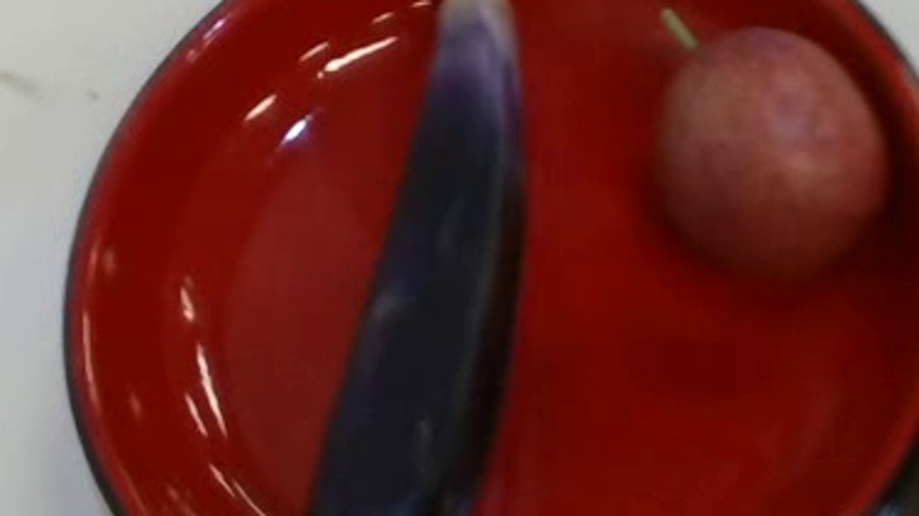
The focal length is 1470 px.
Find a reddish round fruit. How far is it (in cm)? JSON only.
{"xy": [773, 162], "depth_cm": 36.7}
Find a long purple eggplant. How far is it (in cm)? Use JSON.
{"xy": [409, 436], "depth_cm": 37.2}
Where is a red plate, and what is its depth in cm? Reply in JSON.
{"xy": [707, 426], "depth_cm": 39.8}
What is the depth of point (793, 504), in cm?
37.6
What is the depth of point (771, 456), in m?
0.391
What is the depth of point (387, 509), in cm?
36.4
